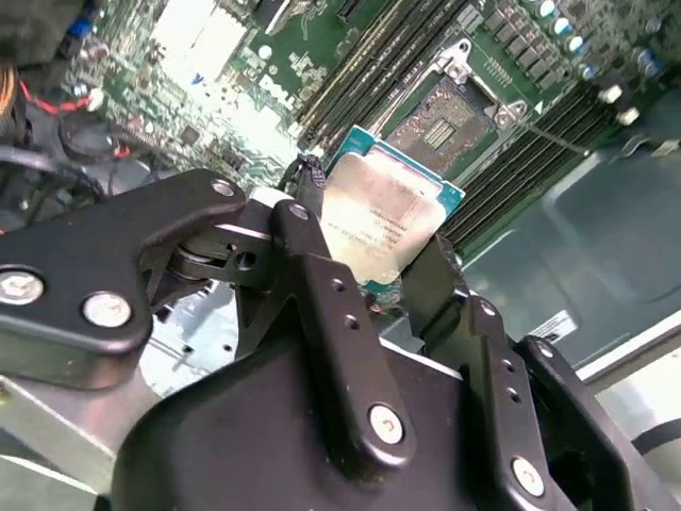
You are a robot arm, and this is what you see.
Seen from the camera, the point at column 159, row 203 lies at a depth of 9.1cm.
The depth of the point at column 75, row 54 is 26.8cm.
The distance between the lens and the point at column 377, row 350 is 7.8cm.
From the lens, the point at column 402, row 477 is about 6.5cm away.
